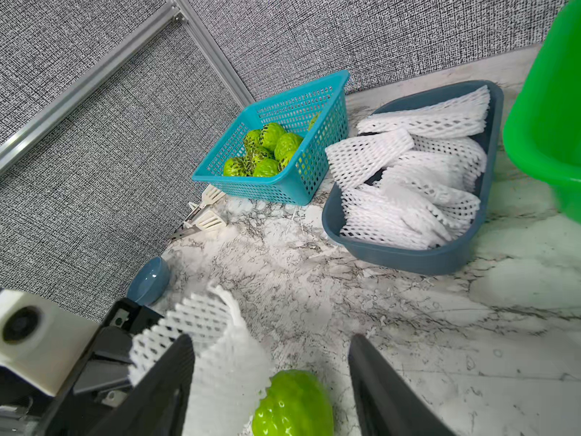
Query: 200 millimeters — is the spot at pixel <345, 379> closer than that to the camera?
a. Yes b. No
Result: b
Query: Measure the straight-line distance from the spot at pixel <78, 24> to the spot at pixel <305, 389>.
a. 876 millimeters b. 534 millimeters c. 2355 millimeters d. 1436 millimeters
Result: a
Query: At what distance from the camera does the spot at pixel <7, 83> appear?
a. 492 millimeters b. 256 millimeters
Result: a
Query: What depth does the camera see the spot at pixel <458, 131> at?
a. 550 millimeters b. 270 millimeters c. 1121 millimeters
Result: b
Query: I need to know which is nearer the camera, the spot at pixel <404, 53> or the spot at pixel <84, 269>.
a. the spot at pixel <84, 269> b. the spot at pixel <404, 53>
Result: b
